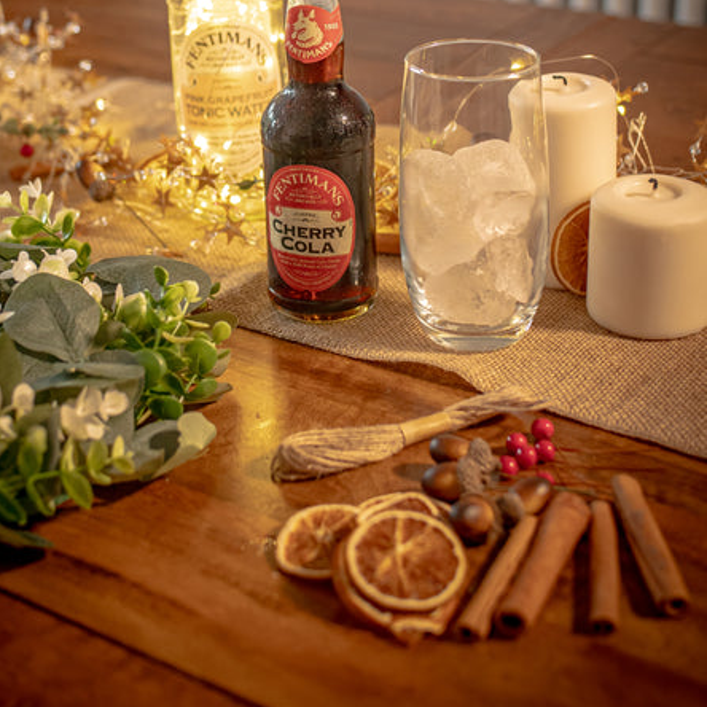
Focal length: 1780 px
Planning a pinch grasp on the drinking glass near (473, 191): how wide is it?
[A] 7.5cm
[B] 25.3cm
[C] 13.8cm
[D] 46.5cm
[A]
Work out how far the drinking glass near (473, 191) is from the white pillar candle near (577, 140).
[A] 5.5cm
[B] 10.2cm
[B]
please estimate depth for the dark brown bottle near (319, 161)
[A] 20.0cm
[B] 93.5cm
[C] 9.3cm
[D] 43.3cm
[B]
